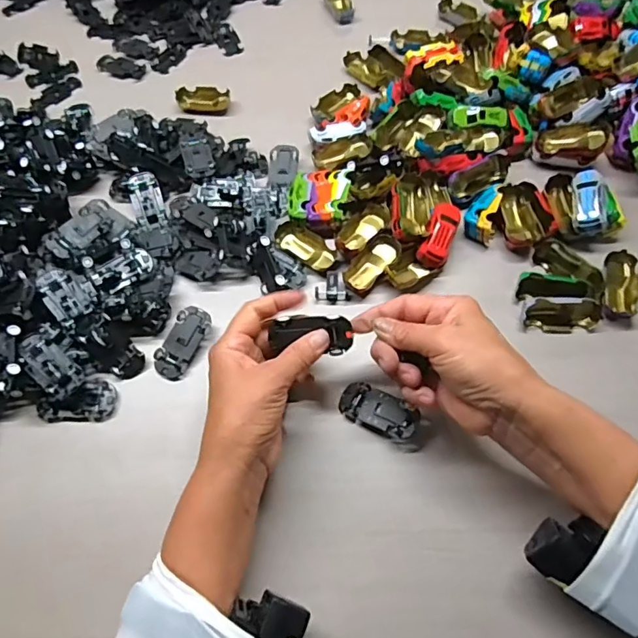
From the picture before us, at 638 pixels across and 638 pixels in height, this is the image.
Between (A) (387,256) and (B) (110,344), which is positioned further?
(A) (387,256)

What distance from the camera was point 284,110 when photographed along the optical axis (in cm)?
59.0

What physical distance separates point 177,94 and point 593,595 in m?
0.61

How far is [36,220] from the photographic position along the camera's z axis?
1.504 ft

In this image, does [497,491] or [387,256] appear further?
[387,256]

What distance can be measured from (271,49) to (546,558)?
24.83 inches

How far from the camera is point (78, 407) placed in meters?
0.42

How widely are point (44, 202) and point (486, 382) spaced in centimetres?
42.7

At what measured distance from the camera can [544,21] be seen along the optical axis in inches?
22.60

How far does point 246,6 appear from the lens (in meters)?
0.69

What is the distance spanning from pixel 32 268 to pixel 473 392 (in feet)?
1.26

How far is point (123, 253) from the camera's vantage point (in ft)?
1.52

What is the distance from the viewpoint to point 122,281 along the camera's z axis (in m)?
0.45

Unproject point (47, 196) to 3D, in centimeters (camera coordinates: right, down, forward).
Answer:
(-26.5, -11.9, 47.6)

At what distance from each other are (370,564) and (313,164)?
38.6 cm

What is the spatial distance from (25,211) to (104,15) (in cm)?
39.3

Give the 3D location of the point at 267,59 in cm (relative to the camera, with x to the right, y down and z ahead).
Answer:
(-6.7, -33.6, 63.7)

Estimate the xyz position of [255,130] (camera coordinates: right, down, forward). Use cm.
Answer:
(-7.4, -21.8, 57.0)

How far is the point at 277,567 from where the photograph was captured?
367mm

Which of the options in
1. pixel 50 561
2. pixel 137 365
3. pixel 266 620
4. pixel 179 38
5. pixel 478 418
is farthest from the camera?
pixel 179 38

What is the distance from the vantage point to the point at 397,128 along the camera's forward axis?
1.834ft

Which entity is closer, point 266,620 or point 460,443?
point 266,620

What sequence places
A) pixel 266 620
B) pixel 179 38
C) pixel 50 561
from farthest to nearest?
pixel 179 38, pixel 50 561, pixel 266 620
